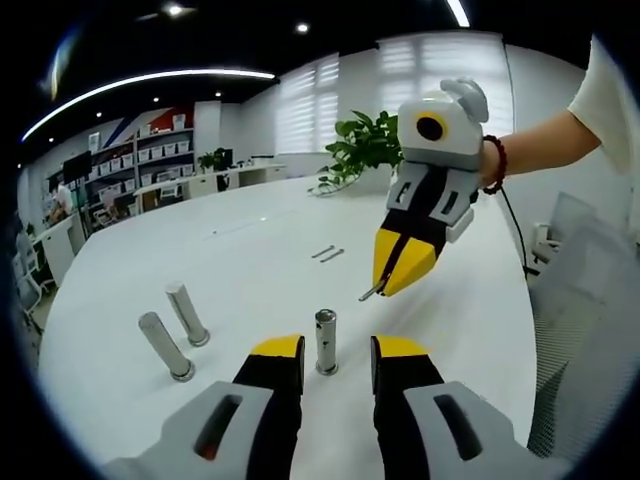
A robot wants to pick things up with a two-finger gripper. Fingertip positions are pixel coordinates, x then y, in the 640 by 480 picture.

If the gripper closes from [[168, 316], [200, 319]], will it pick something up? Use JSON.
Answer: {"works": true}

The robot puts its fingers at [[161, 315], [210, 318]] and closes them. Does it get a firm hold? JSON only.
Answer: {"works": true}

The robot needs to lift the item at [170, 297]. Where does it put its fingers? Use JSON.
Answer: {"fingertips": [[167, 322], [204, 304]]}

